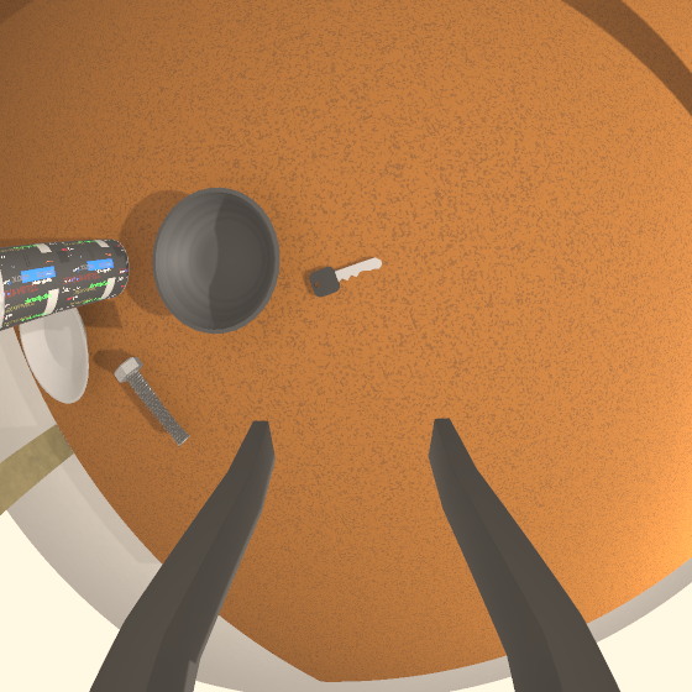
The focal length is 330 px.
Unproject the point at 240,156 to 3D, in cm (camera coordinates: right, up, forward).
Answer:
(-7.7, 13.9, 20.2)

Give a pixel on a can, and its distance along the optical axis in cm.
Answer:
(58, 277), 15.4 cm

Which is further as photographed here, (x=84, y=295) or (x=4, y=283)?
(x=84, y=295)

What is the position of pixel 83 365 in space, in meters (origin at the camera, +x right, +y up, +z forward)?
(-0.269, -0.020, 0.258)

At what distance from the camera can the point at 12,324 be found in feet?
0.419

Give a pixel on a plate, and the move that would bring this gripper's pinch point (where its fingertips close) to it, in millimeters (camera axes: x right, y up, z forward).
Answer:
[58, 354], offset (-324, 28, 141)

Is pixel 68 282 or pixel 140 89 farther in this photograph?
pixel 140 89

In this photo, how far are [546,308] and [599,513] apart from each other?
0.276 m

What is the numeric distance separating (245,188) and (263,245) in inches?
1.88

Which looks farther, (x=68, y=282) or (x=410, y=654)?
(x=410, y=654)

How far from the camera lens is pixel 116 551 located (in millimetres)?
1583

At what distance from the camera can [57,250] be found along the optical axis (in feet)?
0.508

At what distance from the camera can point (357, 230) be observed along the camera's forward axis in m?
0.212

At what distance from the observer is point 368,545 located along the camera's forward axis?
0.295 m

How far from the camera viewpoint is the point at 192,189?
8.34 inches

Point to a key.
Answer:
(334, 278)

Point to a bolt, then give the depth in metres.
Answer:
(148,397), 0.249 metres

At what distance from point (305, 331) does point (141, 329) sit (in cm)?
15.2

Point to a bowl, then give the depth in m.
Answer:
[216, 260], 0.222 m

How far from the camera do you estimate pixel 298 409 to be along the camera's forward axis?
25.5 centimetres

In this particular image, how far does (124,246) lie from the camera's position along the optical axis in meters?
0.229

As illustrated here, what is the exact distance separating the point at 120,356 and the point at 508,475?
1.246 ft
